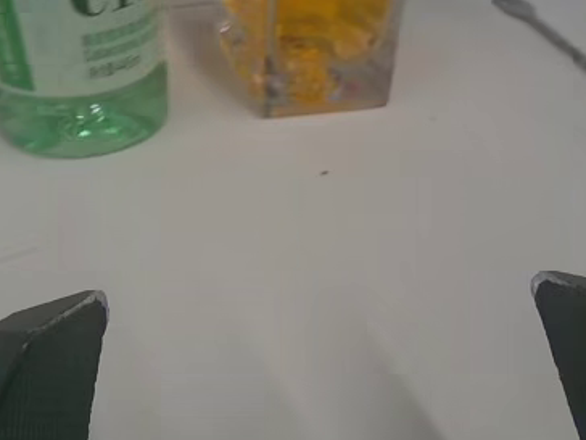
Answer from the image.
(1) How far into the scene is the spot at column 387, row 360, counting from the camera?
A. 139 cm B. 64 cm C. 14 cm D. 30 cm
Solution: C. 14 cm
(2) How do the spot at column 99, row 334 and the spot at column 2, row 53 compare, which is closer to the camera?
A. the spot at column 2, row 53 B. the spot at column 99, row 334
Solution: B. the spot at column 99, row 334
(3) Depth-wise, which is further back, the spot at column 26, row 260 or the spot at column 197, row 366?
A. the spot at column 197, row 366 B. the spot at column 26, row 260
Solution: B. the spot at column 26, row 260
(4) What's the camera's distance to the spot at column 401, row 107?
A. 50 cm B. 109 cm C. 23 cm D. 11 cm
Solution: C. 23 cm
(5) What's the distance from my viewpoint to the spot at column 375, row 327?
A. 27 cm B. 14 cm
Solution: B. 14 cm
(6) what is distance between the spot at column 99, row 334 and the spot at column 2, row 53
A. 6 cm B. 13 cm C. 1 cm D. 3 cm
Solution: B. 13 cm
